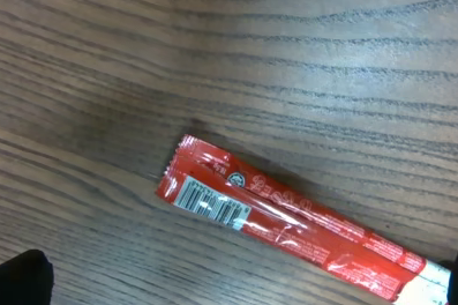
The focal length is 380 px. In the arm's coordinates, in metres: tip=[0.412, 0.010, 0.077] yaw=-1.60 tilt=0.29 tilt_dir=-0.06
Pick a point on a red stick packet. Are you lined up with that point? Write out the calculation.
Red stick packet: at (195, 190)
Where the gripper would land: (241, 188)
Offset right in the picture ≈ -0.020 m
Offset up in the picture ≈ -0.002 m
Picture right, in the arm's axes = (cos(yaw), sin(yaw)) = (cos(-1.60), sin(-1.60)) = (-0.029, -1.000)
Picture up, in the arm's axes = (-sin(yaw), cos(yaw)) = (1.000, -0.029)
Move = offset right × picture right + offset up × picture up = -0.020 × (-0.029, -1.000) + (-0.002) × (1.000, -0.029) = (-0.001, 0.020) m
New position = tip + move = (0.412, 0.010) + (-0.001, 0.020) = (0.411, 0.030) m
Distance to move = √((-0.001)² + 0.020²) = 0.02002 m
Lined up (within 0.02 m)? 0.02002 ≥ 0.02, so no
